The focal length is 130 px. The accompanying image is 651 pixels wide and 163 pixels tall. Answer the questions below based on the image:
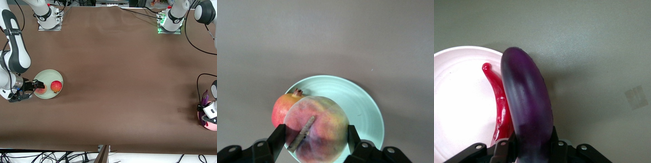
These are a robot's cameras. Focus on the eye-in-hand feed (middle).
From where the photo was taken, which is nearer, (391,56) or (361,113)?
(391,56)

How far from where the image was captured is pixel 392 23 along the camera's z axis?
9.13 inches

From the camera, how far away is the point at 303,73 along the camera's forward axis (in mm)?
287

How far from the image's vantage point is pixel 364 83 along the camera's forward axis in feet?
0.86

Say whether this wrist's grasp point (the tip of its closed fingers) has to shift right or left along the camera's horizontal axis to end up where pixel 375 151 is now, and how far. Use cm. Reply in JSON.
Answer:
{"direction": "right", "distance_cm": 5.2}

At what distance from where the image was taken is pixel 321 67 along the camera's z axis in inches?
10.84

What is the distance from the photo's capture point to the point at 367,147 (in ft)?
0.35

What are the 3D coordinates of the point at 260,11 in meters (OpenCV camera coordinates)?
(-0.142, -0.152, 0.280)

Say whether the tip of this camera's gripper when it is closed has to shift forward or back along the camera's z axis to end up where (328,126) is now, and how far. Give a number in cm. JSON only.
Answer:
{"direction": "back", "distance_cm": 3.4}

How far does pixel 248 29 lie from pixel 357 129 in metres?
0.33

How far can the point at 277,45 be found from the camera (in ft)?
0.94

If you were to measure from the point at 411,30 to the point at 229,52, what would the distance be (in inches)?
15.61

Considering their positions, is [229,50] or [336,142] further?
[229,50]

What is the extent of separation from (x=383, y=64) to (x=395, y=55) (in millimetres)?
26

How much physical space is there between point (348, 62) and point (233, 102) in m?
0.32

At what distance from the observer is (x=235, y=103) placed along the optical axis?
34.6cm

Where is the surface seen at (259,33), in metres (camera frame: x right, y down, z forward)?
(-0.150, -0.108, 0.291)

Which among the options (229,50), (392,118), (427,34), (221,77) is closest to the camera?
(427,34)

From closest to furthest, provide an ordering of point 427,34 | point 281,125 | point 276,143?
point 276,143 < point 281,125 < point 427,34

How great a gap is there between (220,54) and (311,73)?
0.24 meters

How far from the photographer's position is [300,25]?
0.27m

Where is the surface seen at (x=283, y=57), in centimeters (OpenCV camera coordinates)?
(-9.4, -5.3, 28.9)

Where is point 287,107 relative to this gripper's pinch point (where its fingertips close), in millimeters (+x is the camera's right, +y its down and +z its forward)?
(-58, -14, 71)

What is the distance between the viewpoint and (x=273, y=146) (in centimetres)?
11.8

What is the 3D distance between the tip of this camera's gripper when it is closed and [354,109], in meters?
0.13

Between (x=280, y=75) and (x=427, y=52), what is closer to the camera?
(x=427, y=52)

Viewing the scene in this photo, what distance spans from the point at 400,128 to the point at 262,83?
1.061 ft
